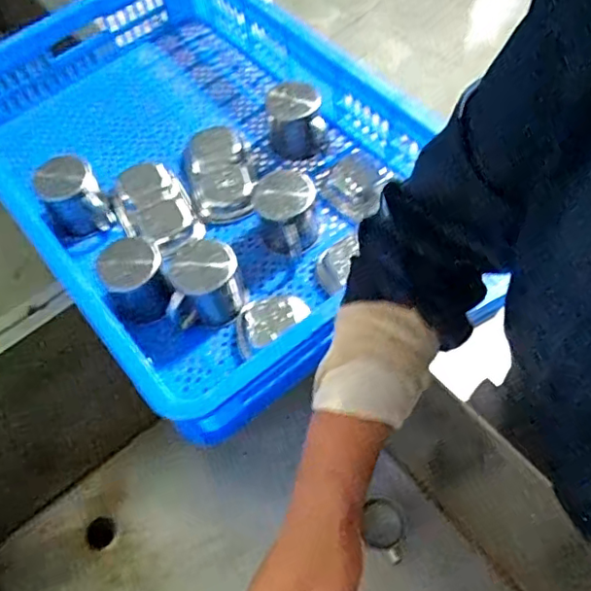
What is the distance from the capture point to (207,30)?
864 mm

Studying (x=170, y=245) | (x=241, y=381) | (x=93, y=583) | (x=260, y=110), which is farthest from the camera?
(x=93, y=583)

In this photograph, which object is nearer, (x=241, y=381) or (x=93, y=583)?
(x=241, y=381)

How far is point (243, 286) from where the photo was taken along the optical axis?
2.159 feet

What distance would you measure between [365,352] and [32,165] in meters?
0.576

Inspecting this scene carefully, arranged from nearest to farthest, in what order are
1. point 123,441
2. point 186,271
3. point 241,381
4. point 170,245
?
point 241,381 → point 186,271 → point 170,245 → point 123,441

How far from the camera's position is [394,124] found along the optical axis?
671 millimetres

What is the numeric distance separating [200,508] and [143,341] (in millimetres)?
425

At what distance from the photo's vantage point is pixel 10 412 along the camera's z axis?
2.746ft

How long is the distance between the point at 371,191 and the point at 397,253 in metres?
0.298

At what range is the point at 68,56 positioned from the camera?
81.3cm

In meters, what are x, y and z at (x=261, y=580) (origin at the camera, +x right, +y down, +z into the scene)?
(-0.019, 0.165, 0.342)

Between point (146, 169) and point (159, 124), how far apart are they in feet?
0.292

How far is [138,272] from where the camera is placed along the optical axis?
61.1 centimetres

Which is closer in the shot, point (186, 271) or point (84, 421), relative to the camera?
point (186, 271)

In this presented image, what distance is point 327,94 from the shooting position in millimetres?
719

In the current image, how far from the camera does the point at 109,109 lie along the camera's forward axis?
2.730ft

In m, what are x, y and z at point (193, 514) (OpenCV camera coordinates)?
(-0.161, 0.348, 0.937)

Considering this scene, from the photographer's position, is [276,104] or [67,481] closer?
[276,104]

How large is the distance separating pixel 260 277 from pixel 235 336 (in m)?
0.079

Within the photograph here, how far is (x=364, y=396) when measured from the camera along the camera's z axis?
1.247 ft

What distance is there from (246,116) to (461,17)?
4.868 ft

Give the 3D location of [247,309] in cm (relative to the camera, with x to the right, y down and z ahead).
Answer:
(-5.2, 1.5, 63.8)
